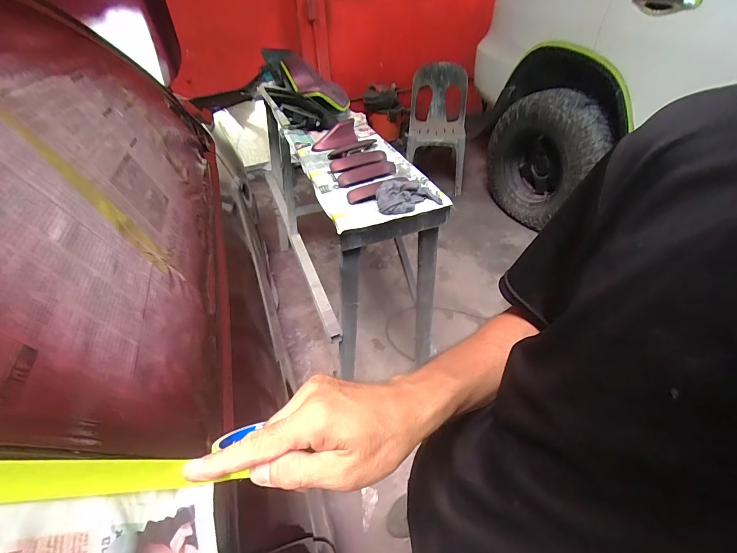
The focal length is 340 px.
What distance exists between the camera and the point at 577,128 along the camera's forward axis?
1361 mm

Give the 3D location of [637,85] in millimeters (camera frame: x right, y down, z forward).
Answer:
(901, -641, 1156)

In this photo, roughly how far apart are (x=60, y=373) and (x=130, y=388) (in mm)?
53

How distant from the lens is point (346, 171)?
0.847 metres

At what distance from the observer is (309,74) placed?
121.9cm

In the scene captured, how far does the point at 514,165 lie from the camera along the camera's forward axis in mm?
1759

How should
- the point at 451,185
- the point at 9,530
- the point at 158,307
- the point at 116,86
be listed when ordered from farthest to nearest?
the point at 451,185 > the point at 116,86 > the point at 158,307 > the point at 9,530

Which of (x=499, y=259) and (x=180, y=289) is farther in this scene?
(x=499, y=259)

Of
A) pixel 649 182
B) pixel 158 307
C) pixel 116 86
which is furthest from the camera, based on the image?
pixel 116 86

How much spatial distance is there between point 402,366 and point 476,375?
125.7 cm

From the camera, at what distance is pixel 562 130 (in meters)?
1.386

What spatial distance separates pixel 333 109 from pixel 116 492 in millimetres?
1088

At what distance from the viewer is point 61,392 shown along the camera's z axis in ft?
0.701

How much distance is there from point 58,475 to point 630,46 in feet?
5.347

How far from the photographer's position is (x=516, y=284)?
36.4cm

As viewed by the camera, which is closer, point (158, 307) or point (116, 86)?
point (158, 307)

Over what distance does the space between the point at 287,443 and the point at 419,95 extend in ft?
6.329

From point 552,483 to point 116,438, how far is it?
0.291 metres

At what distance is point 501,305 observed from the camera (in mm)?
1606

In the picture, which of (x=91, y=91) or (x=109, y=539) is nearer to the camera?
(x=109, y=539)

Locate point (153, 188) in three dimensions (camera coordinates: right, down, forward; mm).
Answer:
(-305, -124, 487)

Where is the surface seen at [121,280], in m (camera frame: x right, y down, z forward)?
(-0.231, 0.004, 0.322)

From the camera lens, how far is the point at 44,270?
248 mm
